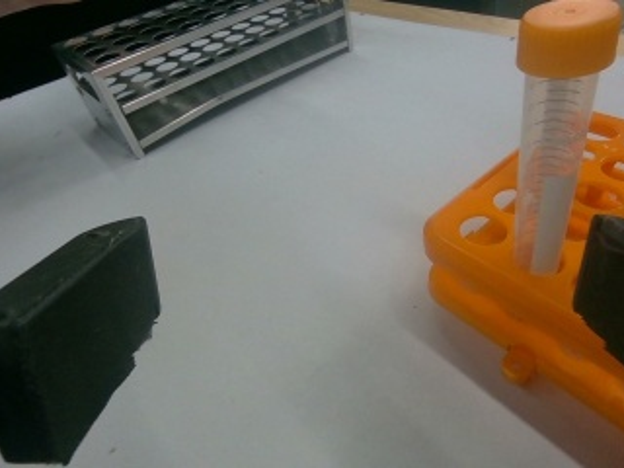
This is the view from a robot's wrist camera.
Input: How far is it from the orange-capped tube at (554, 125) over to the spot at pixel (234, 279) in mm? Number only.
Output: 173
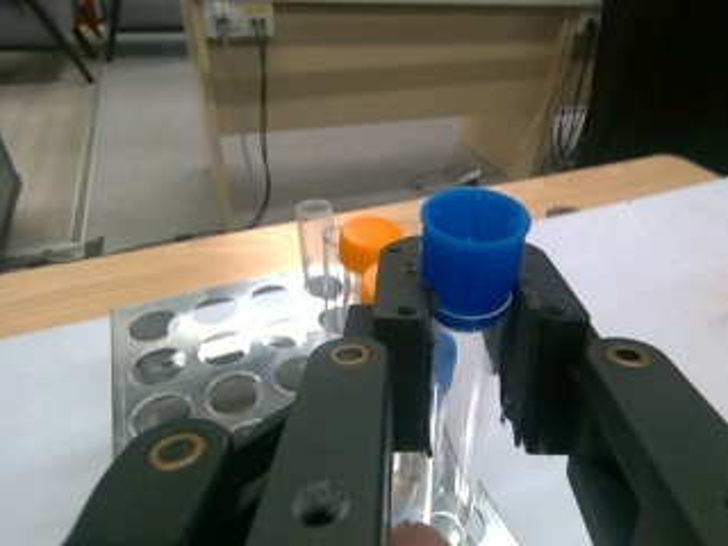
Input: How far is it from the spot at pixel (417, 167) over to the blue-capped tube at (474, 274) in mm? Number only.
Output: 2100
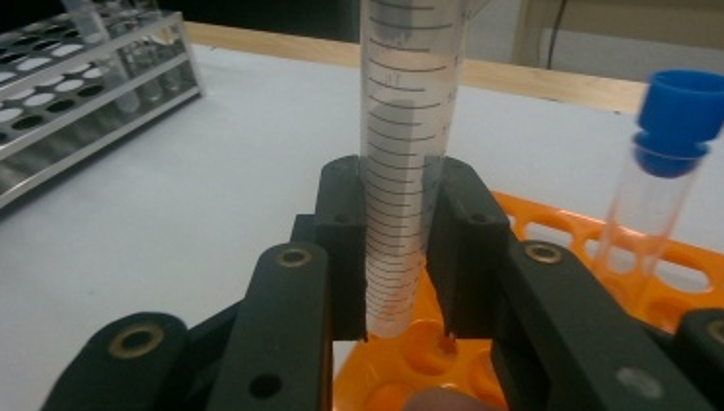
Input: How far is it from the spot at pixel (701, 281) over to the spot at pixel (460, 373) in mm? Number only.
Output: 152
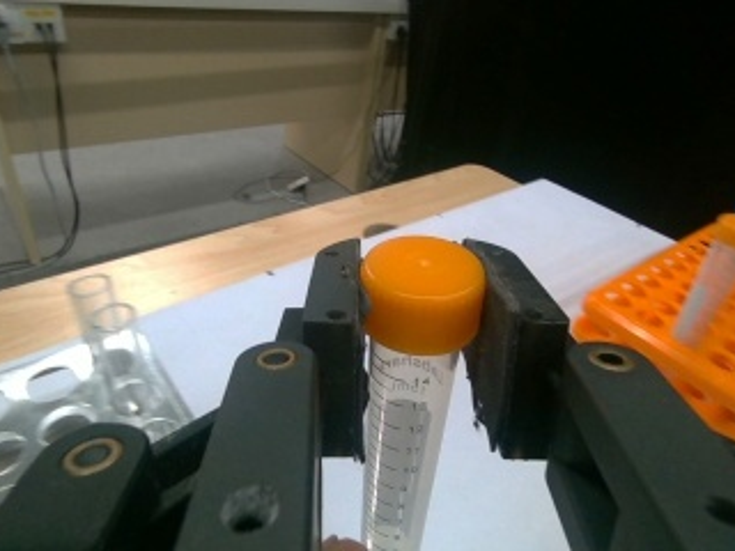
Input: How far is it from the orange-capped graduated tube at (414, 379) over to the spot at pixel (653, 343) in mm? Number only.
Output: 267
